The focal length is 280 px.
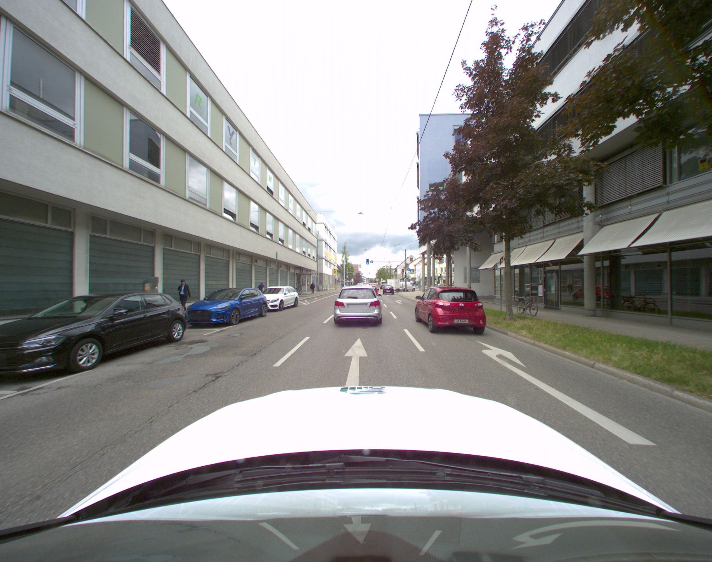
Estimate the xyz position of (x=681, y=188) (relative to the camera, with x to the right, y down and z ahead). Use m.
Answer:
(10.92, -3.05, 9.18)

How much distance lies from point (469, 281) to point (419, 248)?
2349 centimetres

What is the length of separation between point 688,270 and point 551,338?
520 inches

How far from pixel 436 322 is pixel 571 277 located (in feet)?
62.8

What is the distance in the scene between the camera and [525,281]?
73.8 ft

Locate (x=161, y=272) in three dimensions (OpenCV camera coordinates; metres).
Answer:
(-9.07, -0.41, 12.98)

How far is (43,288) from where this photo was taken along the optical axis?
8.42 meters

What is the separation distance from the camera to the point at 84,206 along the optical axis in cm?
894

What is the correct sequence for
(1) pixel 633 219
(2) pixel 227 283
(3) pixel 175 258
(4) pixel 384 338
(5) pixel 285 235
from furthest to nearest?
(5) pixel 285 235, (2) pixel 227 283, (3) pixel 175 258, (1) pixel 633 219, (4) pixel 384 338

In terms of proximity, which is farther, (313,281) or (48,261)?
(313,281)

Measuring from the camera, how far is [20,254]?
7781mm

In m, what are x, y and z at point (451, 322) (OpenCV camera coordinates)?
(2.79, 1.19, 8.05)

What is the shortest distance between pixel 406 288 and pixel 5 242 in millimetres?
46783

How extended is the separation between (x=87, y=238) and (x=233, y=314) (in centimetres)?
533

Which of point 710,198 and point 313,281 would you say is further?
point 313,281

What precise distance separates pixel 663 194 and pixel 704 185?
3.86 feet

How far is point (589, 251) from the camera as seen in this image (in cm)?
1152

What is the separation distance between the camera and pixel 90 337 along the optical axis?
5.48m

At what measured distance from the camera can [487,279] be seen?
28957mm

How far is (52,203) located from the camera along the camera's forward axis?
858cm

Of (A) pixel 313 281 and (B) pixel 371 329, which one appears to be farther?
(A) pixel 313 281

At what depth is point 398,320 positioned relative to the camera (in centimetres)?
1118

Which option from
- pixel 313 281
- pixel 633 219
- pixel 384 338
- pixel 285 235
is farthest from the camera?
pixel 313 281
